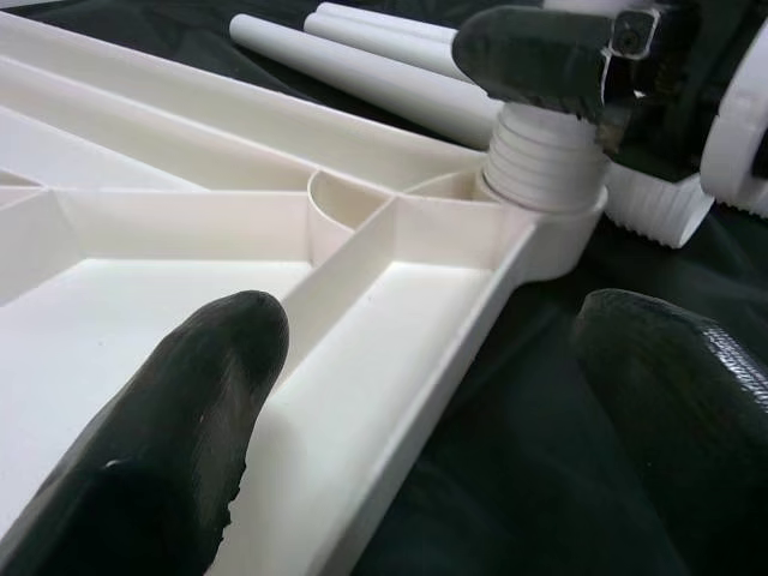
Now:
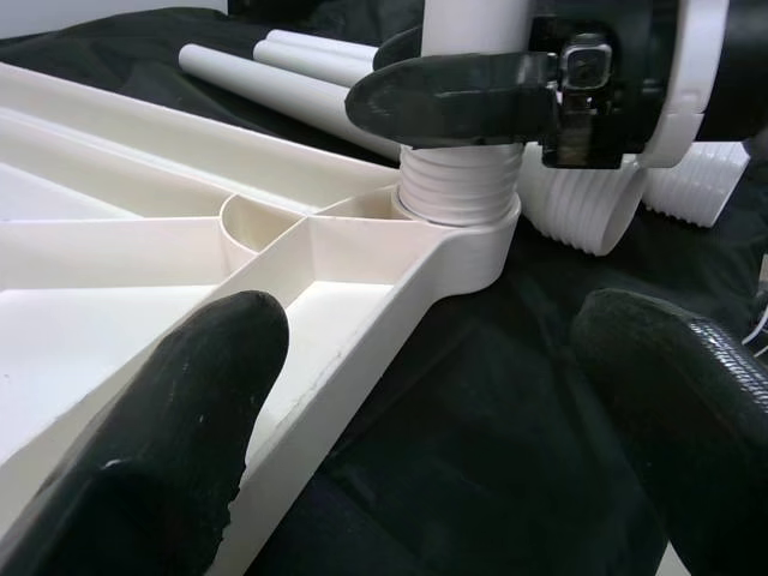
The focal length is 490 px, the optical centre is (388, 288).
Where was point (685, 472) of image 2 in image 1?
on the gripper
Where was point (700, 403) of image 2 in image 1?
on the gripper
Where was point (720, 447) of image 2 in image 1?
on the gripper
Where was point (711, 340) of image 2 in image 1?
on the gripper
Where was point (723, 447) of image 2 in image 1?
on the gripper
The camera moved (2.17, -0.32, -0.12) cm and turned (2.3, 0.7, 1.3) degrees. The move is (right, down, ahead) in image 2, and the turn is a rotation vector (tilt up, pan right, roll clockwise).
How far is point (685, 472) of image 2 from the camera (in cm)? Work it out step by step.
Match in image 1: it moves with the camera, so can't triangulate
Depth ≈ 6.8 cm
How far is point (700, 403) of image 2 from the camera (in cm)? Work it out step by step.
Match in image 1: it moves with the camera, so can't triangulate
Depth ≈ 6.6 cm
